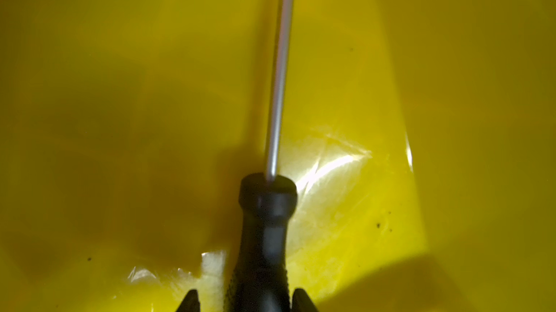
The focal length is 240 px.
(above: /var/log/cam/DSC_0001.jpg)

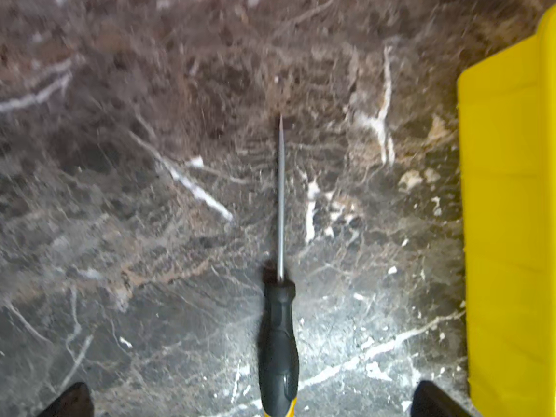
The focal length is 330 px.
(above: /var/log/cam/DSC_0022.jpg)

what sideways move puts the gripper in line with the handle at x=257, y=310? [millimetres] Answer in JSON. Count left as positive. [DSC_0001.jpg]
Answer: {"left_mm": -5}
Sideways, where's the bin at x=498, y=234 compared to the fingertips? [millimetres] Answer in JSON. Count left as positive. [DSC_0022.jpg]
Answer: {"left_mm": -146}
